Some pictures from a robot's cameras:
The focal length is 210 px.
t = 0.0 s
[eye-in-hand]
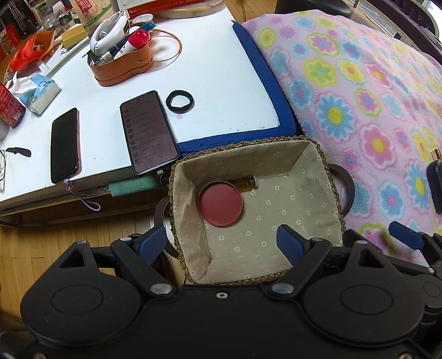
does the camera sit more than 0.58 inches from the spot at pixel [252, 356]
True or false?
true
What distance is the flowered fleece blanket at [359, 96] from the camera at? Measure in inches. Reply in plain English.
The distance between the lens and the flowered fleece blanket at [359, 96] is 10.5 inches.
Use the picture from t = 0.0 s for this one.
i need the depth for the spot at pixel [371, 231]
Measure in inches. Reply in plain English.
Measured from the camera, the spot at pixel [371, 231] is 9.1 inches away.
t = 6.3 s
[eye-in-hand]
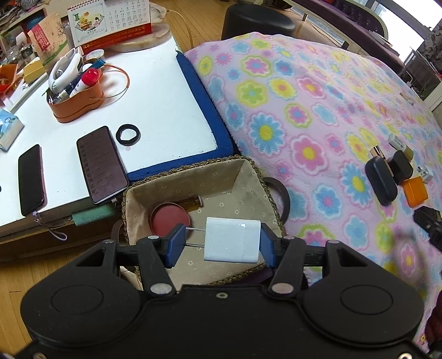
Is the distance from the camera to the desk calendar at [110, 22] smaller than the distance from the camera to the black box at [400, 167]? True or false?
false
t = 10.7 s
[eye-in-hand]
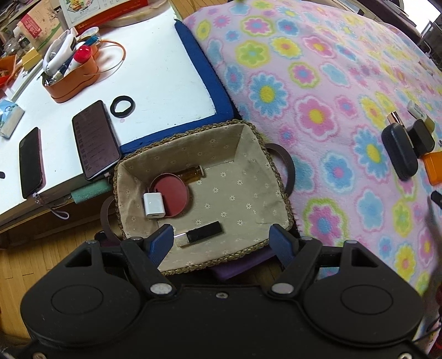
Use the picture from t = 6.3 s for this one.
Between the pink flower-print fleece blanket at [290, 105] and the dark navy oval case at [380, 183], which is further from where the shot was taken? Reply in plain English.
Comparing the pink flower-print fleece blanket at [290, 105] and the dark navy oval case at [380, 183], the more distant object is the pink flower-print fleece blanket.
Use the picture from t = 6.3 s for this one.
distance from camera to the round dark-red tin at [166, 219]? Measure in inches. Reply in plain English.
Measured from the camera, the round dark-red tin at [166, 219] is 14.5 inches away.
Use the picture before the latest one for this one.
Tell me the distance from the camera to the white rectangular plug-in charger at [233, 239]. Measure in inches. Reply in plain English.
The camera sees the white rectangular plug-in charger at [233, 239] at a depth of 5.3 inches.
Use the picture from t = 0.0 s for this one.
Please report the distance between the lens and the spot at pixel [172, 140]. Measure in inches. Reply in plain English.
The scene depth at the spot at pixel [172, 140] is 12.2 inches.
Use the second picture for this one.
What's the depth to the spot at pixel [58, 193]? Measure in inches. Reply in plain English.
The spot at pixel [58, 193] lies at roughly 12.0 inches from the camera.
